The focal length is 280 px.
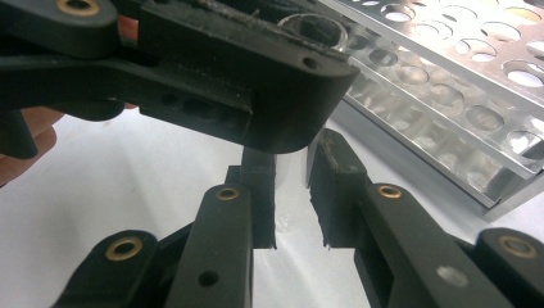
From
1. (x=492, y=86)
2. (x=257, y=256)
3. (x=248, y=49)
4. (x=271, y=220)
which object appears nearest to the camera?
(x=248, y=49)

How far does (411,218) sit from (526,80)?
0.110m

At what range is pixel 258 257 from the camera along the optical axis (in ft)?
0.503

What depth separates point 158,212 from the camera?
0.558 ft

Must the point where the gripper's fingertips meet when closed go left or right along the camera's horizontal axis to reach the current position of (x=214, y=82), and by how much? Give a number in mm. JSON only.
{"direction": "left", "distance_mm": 19}

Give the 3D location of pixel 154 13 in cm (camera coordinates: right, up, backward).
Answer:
(-1.8, 2.2, -4.4)

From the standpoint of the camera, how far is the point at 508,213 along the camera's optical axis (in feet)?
0.537

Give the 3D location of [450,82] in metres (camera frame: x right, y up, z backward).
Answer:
(0.101, 0.040, -0.156)

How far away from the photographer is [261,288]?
0.144m

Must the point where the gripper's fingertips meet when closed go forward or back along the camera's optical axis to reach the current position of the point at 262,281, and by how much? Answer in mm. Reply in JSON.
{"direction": "forward", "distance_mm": 34}

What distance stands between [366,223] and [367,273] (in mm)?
13

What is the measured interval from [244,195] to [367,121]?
16.1cm

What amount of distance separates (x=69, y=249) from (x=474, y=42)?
24.4 centimetres

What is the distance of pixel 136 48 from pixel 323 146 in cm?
5.9

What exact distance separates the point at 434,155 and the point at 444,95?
0.127ft

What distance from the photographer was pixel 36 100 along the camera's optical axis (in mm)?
45

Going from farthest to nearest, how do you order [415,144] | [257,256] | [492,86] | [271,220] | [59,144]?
[59,144], [415,144], [257,256], [492,86], [271,220]

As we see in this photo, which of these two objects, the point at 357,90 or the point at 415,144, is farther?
the point at 357,90

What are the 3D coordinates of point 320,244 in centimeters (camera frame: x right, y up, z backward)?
(2.7, -5.1, -15.7)

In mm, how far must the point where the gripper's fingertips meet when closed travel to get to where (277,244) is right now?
64

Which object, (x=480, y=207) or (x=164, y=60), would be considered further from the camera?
(x=480, y=207)

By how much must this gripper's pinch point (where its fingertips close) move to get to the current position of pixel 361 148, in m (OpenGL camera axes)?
(0.053, 0.010, -0.082)

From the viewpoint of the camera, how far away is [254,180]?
78mm

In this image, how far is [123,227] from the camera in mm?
165

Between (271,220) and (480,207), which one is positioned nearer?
(271,220)

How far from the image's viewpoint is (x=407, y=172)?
18.2 centimetres

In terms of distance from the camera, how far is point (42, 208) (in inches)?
6.81
